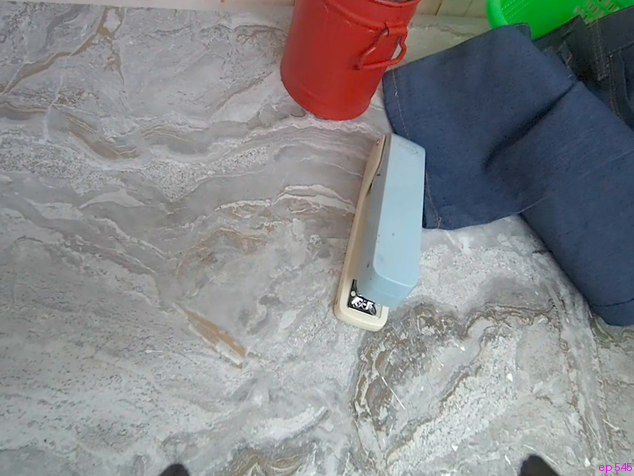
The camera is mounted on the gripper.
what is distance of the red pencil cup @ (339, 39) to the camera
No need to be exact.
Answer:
Roughly 295 mm.
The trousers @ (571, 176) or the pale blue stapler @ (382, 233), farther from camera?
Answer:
The farther one is the trousers.
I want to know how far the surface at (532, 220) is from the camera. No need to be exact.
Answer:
345 mm, roughly.
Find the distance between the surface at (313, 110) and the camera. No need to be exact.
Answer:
Roughly 359 mm from the viewpoint.
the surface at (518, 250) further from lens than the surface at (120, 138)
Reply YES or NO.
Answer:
YES.
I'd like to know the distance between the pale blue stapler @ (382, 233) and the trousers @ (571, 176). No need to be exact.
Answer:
Close to 170 mm.
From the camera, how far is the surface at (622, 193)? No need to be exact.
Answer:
About 305 mm.
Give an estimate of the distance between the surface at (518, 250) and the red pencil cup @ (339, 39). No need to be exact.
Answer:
Just about 237 mm.
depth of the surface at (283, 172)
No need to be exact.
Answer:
Close to 335 mm.
